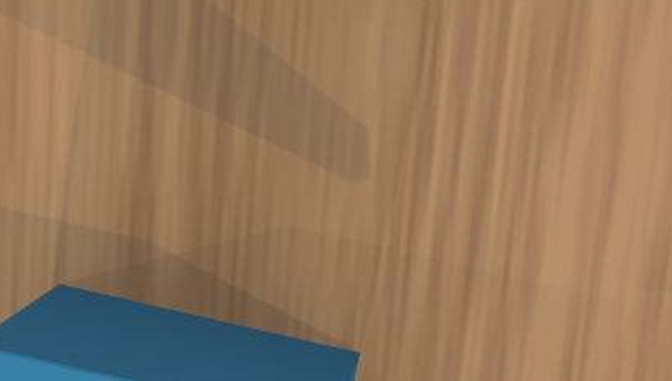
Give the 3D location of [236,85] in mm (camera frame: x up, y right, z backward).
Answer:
(19, -18, -218)

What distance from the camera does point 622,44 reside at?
8.17 inches

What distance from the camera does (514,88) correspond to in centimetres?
21.2

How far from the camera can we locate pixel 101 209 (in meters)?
0.226

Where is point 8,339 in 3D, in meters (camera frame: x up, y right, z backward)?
(-0.024, -0.052, -0.197)

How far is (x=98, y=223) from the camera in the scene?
0.226 m

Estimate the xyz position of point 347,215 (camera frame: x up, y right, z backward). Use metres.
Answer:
(-0.005, 0.002, -0.220)

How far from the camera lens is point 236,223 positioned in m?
0.223

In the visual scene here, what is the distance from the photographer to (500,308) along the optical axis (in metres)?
0.219

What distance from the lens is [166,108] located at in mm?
221

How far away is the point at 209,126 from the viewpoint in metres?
0.220

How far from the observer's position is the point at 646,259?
0.213 meters
